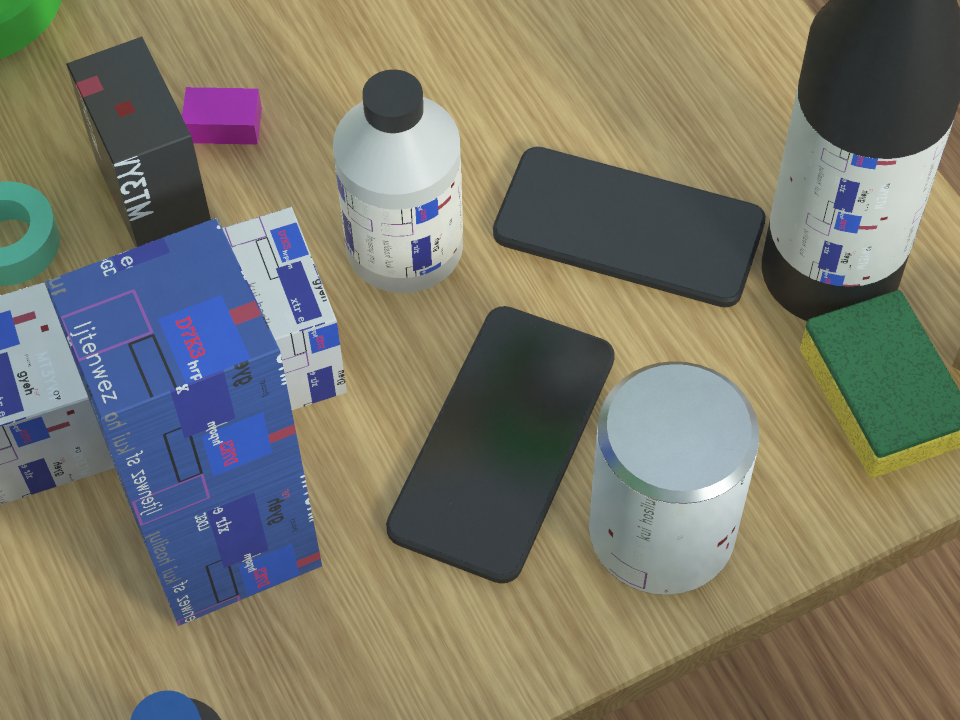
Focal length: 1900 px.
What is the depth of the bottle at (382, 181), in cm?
97.3
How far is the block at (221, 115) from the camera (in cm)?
110.5
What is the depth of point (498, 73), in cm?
111.3
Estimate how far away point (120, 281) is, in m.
0.789
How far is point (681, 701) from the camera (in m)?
1.580
